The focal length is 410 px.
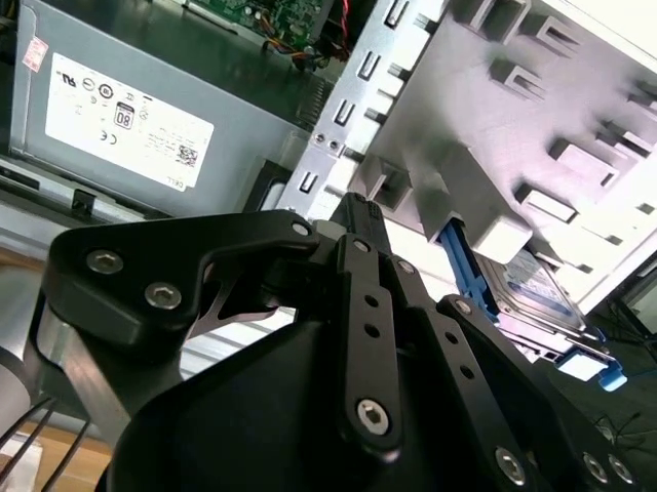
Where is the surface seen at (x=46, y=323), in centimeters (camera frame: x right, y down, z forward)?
(-5.3, 1.5, 7.6)

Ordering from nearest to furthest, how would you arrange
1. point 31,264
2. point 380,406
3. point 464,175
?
point 380,406 < point 464,175 < point 31,264

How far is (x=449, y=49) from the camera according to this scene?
0.31m

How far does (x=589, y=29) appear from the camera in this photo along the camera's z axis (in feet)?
0.99

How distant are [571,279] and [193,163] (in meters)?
0.41

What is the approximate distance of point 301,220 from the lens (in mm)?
121

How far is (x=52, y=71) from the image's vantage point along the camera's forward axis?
188 millimetres

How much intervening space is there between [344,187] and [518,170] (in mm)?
158

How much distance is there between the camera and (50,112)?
0.20 metres

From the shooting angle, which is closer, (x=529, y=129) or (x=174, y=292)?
(x=174, y=292)

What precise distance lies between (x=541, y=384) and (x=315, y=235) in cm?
6.9

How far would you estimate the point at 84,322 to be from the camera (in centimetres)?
7.1

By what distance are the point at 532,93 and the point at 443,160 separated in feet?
0.28

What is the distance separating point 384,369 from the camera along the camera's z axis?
0.07m

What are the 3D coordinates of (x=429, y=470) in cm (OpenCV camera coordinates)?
(1.7, 3.8, 6.7)

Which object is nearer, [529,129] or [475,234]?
[475,234]

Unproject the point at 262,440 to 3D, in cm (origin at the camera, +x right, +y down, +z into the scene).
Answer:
(-1.0, 3.0, 6.1)

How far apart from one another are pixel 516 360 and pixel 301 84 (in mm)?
229

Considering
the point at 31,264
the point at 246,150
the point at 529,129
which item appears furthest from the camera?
the point at 31,264

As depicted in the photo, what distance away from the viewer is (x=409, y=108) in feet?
1.11

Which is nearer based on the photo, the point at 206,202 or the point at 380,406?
the point at 380,406

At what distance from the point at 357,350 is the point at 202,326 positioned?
0.04 m

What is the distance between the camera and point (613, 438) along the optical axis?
1.89 m
